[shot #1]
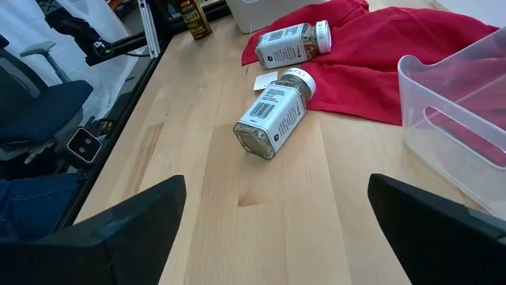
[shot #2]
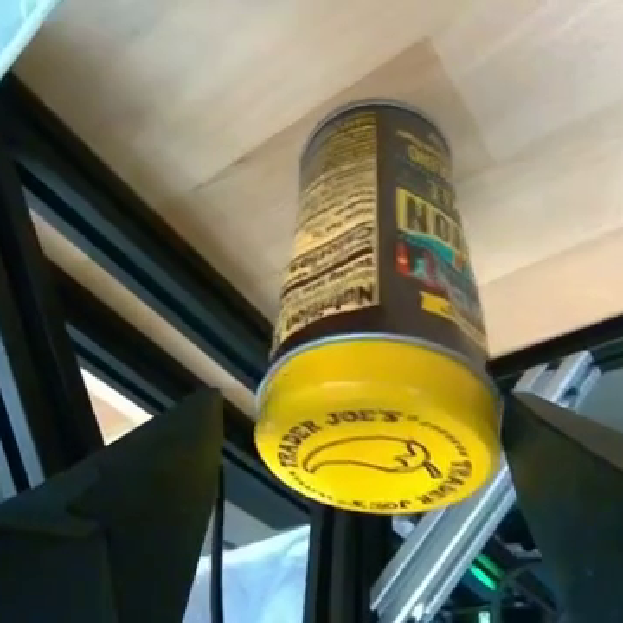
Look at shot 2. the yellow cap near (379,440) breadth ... 4.7 centimeters
